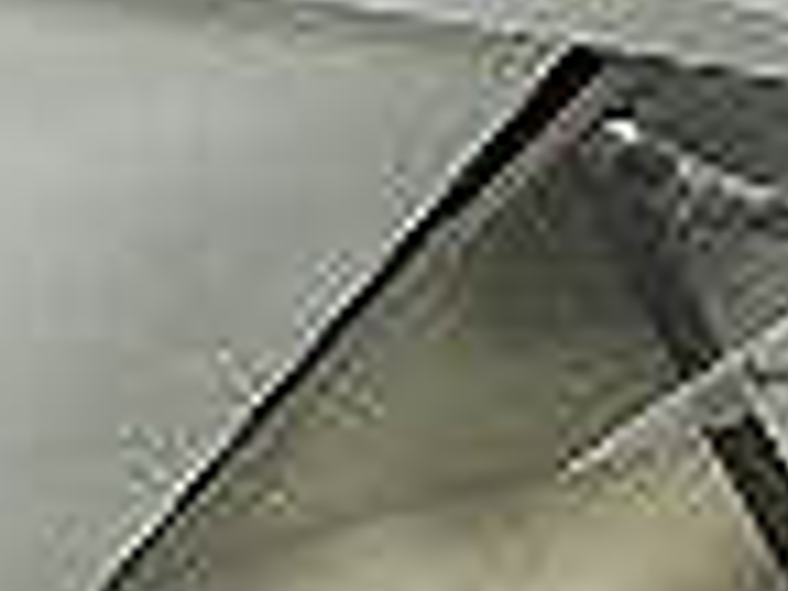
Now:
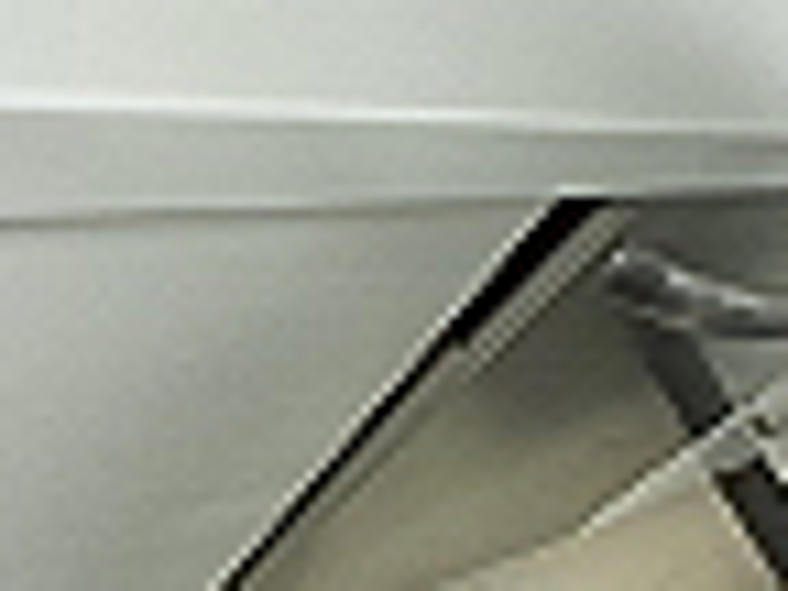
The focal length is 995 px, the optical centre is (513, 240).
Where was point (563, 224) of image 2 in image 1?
[573, 80]
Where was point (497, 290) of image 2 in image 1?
[501, 150]
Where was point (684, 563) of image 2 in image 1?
[668, 514]
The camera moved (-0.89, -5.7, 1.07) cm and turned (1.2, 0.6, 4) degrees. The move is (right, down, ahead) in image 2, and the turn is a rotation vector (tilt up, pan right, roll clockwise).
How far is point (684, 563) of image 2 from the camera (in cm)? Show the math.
In image 1: (668, 514)
Lens distortion: small
Corrected for the turn = (668, 514) rotated by (-1.2, -0.6, -4) degrees = (678, 525)
Disparity in y = 525 − 563 = -38 px
Pixels from centre = 525 − 240 = 285 px
Depth = (focal length × move down − pixels from centre × move ahead) ÷ disparity = (995 × (-5.7) − 285 × 1.07) ÷ (-38) = (-5671.5 − 304.95) ÷ (-38) = -5976.45 ÷ (-38) = 157.3 cm
